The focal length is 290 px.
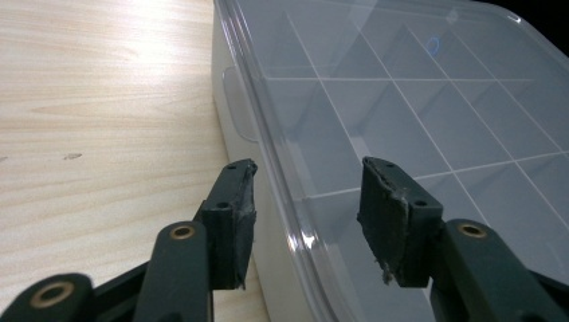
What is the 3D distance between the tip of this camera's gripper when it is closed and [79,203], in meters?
0.13

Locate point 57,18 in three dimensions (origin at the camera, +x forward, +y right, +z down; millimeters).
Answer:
(227, -179, -112)

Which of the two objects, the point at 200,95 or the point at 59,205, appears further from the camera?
the point at 200,95

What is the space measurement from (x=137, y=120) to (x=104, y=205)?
0.07 meters

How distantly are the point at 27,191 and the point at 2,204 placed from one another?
0.01 metres

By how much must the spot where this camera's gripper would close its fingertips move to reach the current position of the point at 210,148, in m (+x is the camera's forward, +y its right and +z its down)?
(0.091, -0.062, -0.017)

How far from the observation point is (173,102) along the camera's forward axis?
8.55 inches

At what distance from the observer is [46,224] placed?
0.15 m

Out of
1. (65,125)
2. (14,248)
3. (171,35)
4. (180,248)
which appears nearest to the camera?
(180,248)

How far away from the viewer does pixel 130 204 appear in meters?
0.17

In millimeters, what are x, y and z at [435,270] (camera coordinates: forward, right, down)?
(71, 37, 27)

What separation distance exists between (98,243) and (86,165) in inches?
1.96

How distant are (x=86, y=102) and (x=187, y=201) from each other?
0.10m

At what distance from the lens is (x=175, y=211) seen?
0.17m

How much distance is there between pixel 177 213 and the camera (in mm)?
174

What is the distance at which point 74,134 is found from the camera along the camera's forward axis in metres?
0.18

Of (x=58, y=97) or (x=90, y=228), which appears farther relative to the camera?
(x=58, y=97)

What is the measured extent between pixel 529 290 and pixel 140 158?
0.19 metres

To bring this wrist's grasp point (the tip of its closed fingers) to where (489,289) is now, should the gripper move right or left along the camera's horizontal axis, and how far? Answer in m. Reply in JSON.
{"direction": "right", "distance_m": 0.026}

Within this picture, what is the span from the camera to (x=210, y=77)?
9.51 inches

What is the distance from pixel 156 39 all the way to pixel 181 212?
0.16 metres

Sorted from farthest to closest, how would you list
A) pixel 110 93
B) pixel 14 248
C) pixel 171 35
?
1. pixel 171 35
2. pixel 110 93
3. pixel 14 248

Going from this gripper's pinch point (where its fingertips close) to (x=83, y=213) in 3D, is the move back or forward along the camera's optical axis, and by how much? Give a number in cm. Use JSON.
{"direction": "forward", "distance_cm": 4.6}

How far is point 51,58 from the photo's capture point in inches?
8.09

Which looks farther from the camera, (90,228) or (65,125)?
(65,125)

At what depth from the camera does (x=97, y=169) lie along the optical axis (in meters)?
0.17

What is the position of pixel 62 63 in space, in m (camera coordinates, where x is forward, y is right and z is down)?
(0.206, -0.159, -0.070)
